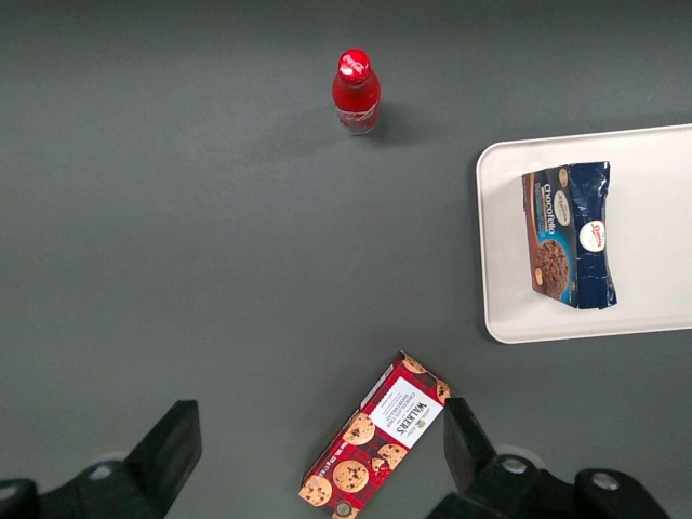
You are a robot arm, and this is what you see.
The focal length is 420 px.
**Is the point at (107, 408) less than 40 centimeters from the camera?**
No.

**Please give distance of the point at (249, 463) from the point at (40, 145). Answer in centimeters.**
53.1 centimeters.

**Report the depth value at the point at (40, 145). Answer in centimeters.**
56.3 centimeters.

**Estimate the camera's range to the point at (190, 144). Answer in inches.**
22.1 inches.

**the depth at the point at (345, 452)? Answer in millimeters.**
539 millimeters.

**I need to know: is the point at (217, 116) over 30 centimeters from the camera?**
Yes.

